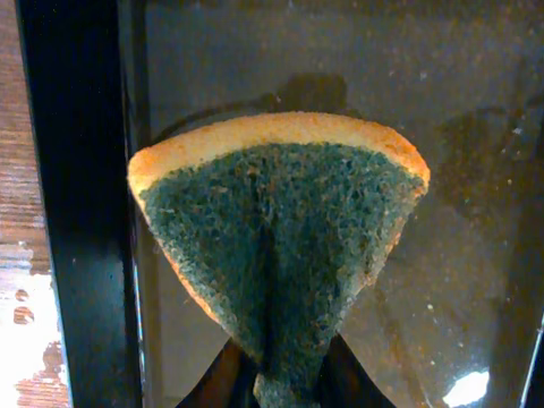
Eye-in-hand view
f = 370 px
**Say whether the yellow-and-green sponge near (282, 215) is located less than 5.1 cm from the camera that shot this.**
no

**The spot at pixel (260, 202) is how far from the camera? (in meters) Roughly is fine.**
0.07

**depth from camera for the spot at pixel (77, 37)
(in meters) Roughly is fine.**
0.12

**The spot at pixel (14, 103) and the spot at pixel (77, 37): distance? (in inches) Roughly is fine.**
2

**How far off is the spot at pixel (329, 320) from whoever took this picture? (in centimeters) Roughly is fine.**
7

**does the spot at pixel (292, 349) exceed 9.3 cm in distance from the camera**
no

